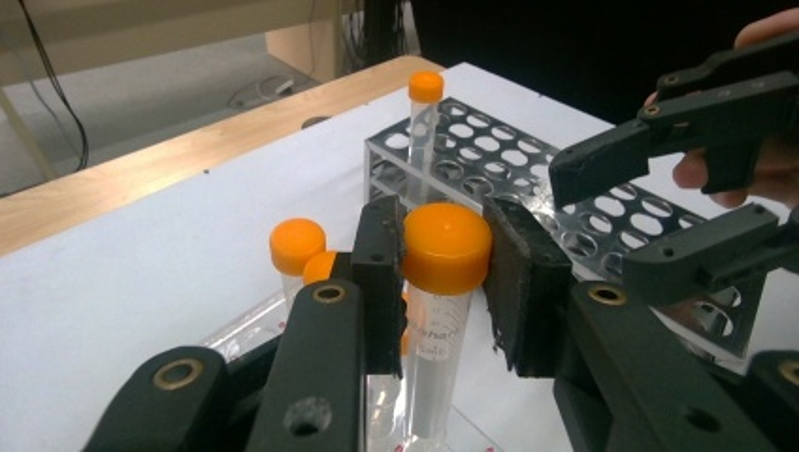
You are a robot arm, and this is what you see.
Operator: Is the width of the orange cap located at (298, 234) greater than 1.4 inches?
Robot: No.
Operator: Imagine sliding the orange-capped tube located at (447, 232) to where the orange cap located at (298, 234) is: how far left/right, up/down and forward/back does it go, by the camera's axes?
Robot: Left by 1.9 inches / down by 0.1 inches / forward by 2.5 inches.
